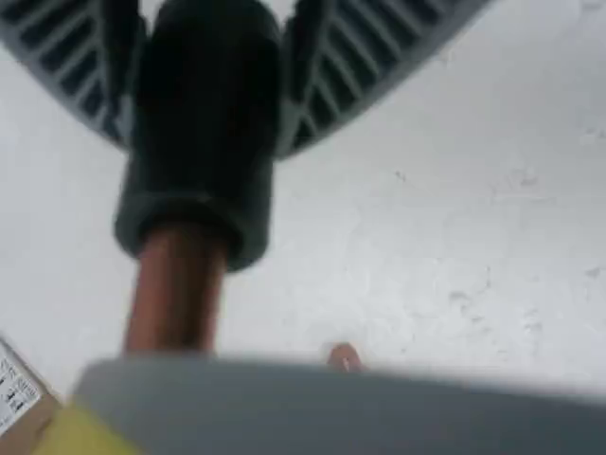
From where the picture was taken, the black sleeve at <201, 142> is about 9.1 cm away.
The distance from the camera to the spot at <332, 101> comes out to 9.9 cm.
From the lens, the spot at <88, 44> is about 9.0 cm away.
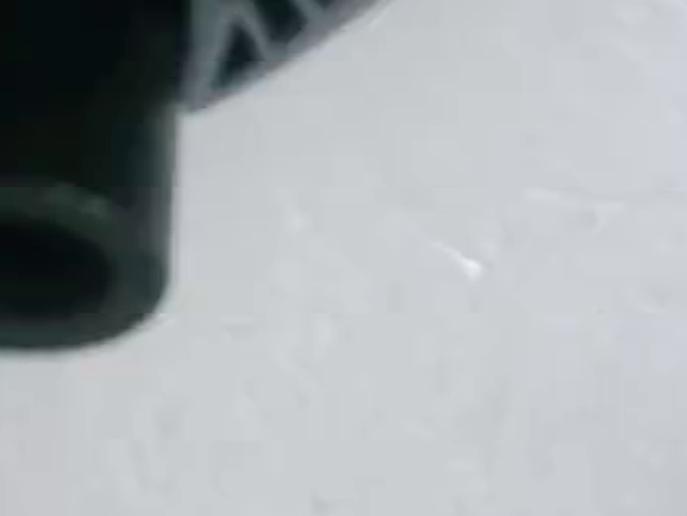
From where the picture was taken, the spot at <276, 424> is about 22.3 cm away.
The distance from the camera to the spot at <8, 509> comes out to 20.8 cm.
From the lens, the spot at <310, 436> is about 22.3 cm away.
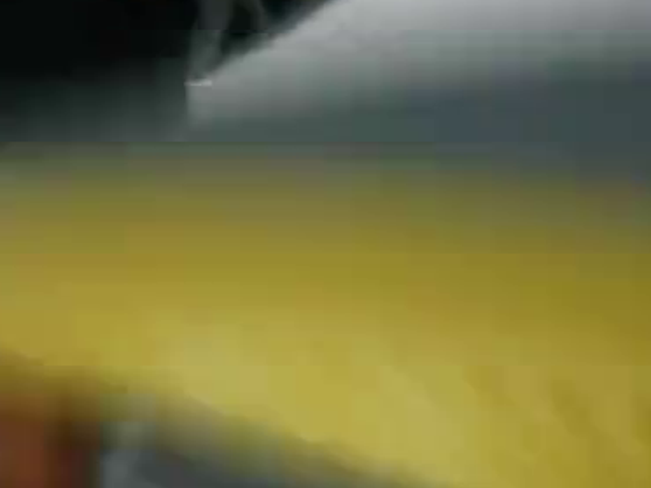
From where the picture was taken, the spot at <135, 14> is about 8.0 cm away.
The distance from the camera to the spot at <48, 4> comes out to 7.6 cm.
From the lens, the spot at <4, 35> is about 7.5 cm away.
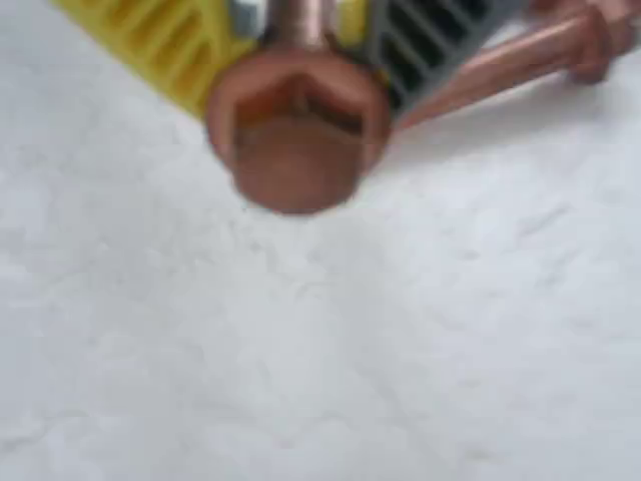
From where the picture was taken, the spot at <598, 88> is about 16.2 cm away.
